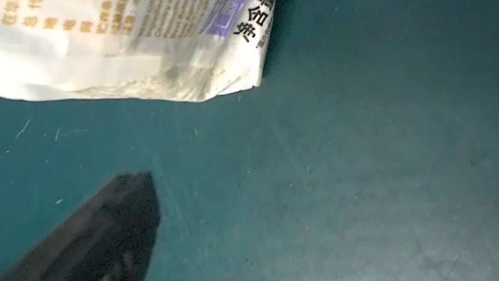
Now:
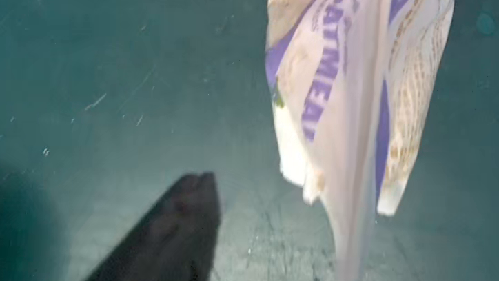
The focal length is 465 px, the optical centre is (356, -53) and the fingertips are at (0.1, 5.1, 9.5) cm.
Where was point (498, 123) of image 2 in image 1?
[415, 14]
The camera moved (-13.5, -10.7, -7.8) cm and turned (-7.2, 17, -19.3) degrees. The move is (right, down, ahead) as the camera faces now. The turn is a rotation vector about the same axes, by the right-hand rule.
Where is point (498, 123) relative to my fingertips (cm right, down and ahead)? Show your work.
In image 1: (415, 14)
Lens distortion: small
Without the rotation = (415, 14) rotated by (7.2, -17, 19.3) degrees = (263, -51)
Parallax in x = 263 - 498 = -235 px
Pixels from centre = 263 - 356 = -93 px
Depth = (focal length × move right - pixels from centre × move ahead) / parallax = (465 × (-13.5) - (-93) × (-7.8)) / (-235) = (-6277.5 - 725.4) / (-235) = -7002.9 / (-235) = 29.8 cm
Right of the camera ≈ 9.1 cm
Down from the camera ≈ 10.5 cm
From the fingertips = (right, down, depth) - fingertips = (9.1, 10.5, 29.8) - (0.1, 5.1, 9.5) = (9.0, 5.4, 20.3) cm
Between the fingers? no
